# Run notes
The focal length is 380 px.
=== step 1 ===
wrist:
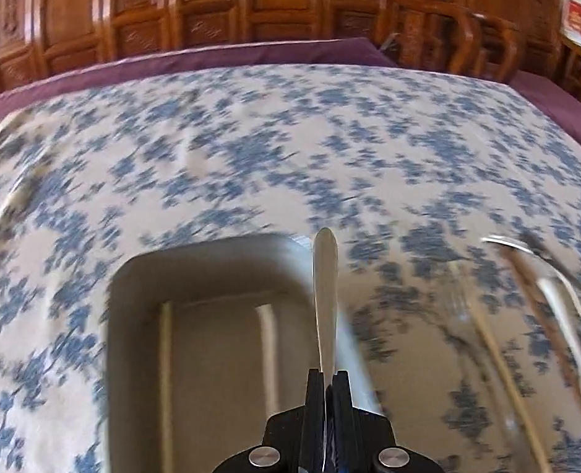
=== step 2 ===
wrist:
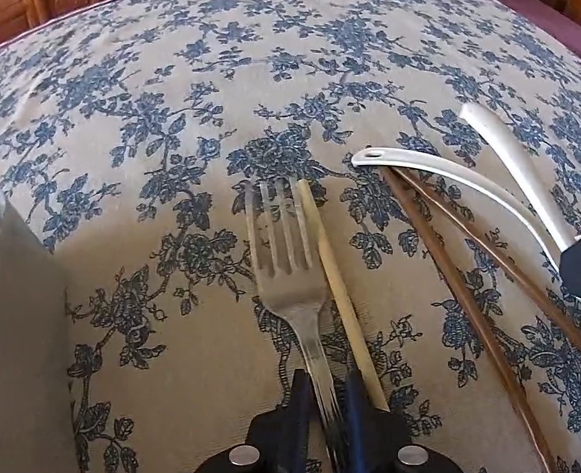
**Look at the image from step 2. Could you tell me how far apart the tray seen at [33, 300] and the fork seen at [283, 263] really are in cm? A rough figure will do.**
approximately 10cm

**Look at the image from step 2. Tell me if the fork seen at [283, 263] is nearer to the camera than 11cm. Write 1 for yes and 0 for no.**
0

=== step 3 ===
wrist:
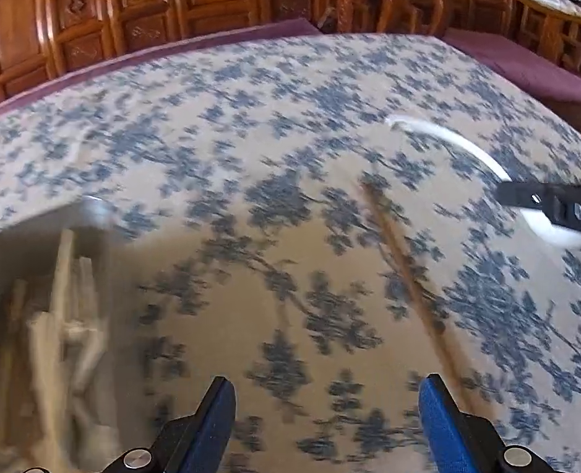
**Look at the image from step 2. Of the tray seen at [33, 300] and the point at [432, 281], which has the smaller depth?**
the tray seen at [33, 300]

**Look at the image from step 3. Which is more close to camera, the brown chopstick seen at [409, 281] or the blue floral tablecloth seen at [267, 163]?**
the brown chopstick

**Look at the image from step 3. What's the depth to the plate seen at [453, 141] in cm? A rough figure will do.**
approximately 35cm

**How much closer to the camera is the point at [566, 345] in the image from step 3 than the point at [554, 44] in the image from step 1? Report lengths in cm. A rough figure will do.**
100cm

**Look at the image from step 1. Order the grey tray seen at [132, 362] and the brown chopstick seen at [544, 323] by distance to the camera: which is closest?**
the grey tray

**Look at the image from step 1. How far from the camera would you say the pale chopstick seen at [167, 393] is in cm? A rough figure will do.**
approximately 20cm

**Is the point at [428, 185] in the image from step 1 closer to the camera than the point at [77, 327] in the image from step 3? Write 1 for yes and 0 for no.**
0

